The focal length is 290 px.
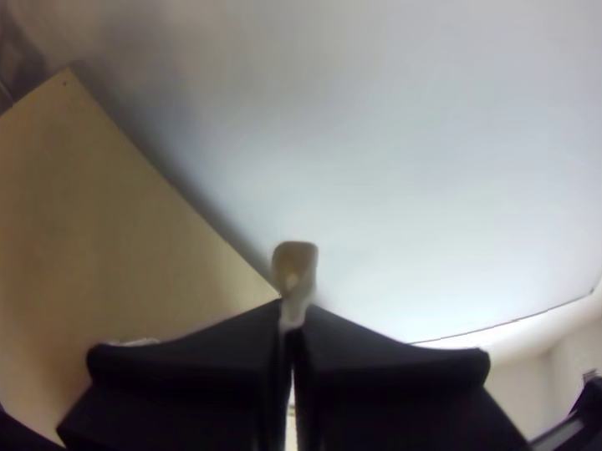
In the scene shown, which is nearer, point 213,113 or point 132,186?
point 132,186

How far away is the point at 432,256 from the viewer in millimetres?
747

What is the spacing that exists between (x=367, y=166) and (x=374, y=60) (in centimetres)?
21.8

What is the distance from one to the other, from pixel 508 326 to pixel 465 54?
1231mm

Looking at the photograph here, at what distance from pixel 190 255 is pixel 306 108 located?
1.097 ft

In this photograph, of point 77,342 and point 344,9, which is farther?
point 344,9

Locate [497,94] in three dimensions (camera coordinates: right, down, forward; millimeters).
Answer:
(363, -239, 397)

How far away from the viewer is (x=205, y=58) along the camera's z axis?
1.378 ft

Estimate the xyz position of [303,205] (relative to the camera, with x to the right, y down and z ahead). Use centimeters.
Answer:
(0.5, -4.7, 65.7)

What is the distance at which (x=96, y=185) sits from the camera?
1.114 feet

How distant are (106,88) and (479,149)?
2.547ft

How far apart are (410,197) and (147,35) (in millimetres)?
627

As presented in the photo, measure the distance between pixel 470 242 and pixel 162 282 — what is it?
73.4 cm

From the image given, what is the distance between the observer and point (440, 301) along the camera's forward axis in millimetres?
921

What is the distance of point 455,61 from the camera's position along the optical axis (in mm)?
376

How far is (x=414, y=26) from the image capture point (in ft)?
1.145

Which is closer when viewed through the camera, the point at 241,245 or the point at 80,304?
the point at 80,304

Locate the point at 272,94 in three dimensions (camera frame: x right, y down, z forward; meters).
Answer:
(-0.047, -0.230, 0.469)

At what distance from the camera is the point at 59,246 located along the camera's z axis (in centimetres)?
26.9

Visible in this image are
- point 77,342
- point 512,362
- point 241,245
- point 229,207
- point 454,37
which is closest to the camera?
point 77,342

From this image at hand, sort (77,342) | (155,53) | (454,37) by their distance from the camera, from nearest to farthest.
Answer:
(77,342)
(454,37)
(155,53)

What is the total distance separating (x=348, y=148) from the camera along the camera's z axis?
0.536m

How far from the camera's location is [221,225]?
2.420 feet
